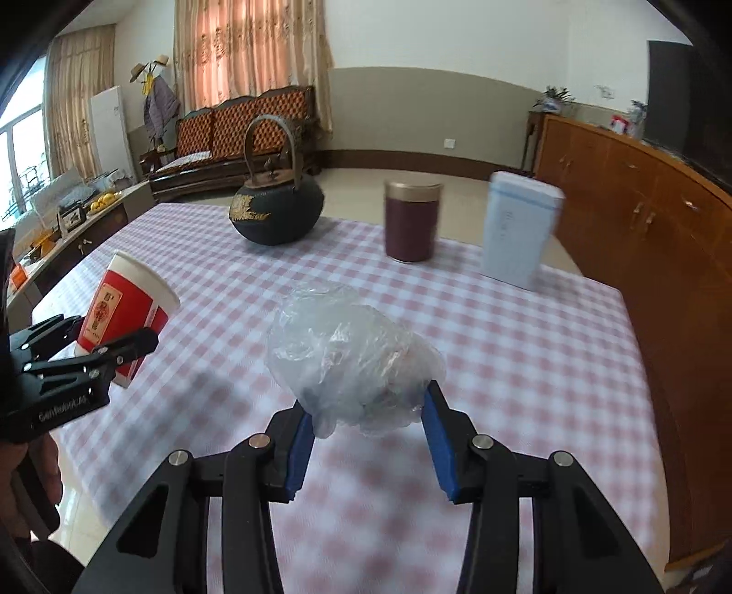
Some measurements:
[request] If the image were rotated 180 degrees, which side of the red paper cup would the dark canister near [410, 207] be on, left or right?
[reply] left
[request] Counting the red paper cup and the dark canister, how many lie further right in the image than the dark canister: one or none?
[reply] none
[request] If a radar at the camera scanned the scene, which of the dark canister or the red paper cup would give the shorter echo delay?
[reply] the red paper cup
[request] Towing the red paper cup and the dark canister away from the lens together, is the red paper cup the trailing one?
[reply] yes
